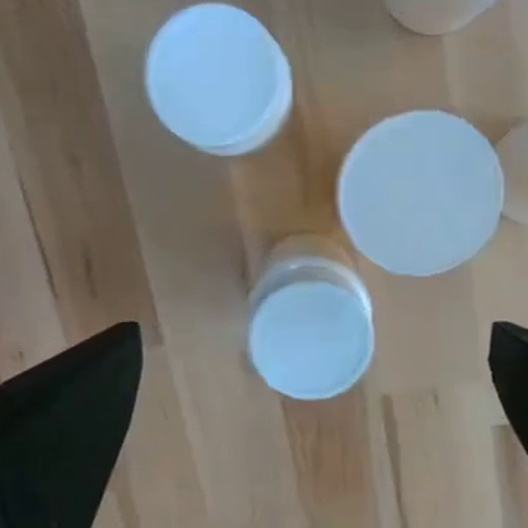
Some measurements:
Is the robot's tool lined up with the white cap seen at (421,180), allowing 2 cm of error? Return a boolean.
False
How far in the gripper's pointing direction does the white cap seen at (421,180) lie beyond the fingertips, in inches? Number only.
1.3
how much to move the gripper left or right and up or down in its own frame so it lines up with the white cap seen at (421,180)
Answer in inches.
right by 1.1 and up by 1.1
